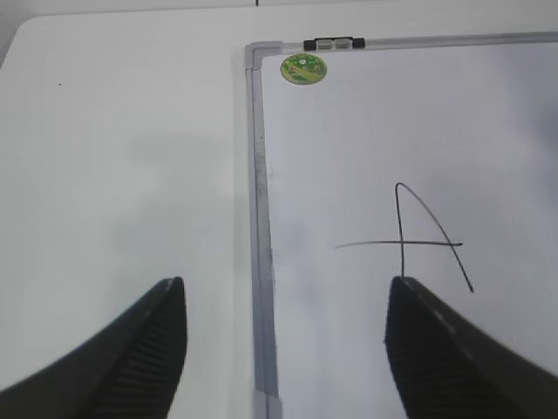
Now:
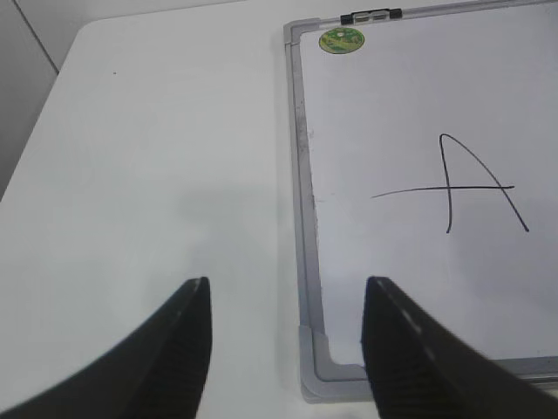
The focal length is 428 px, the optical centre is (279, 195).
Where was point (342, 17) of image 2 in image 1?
[305, 42]
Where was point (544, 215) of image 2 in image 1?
[488, 275]
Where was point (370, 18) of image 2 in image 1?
[333, 46]
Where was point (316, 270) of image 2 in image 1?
[271, 329]
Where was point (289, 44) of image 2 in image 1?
[250, 69]
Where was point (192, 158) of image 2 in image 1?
[145, 196]
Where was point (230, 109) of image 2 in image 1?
[187, 140]
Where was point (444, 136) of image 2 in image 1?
[399, 185]
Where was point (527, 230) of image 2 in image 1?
[471, 290]
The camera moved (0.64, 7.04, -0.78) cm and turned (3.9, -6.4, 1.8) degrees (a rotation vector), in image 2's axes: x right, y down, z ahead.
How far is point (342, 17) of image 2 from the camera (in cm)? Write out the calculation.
Match in image 1: (305, 42)
Lens distortion: small
Corrected for the turn = (305, 42) rotated by (-3.9, 6.4, -1.8) degrees = (348, 71)
Parallax in y = 71 − 17 = 54 px
Pixels from centre = 71 − 195 = -124 px
Depth = (focal length × move down − pixels from centre × move ahead) ÷ parallax = (428 × 7.04 − (-124) × (-0.78)) ÷ 54 = (3013.12 − 96.72) ÷ 54 = 2916.4 ÷ 54 = 54.0 cm
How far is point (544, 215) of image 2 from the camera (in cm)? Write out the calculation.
Match in image 1: (488, 275)
Lens distortion: small
Corrected for the turn = (488, 275) rotated by (-3.9, 6.4, -1.8) degrees = (558, 304)
Parallax in y = 304 − 215 = 89 px
Pixels from centre = 304 − 195 = 109 px
Depth = (focal length × move down − pixels from centre × move ahead) ÷ parallax = (428 × 7.04 − 109 × (-0.78)) ÷ 89 = (3013.12 − (-85.02)) ÷ 89 = 3098.14 ÷ 89 = 34.8 cm
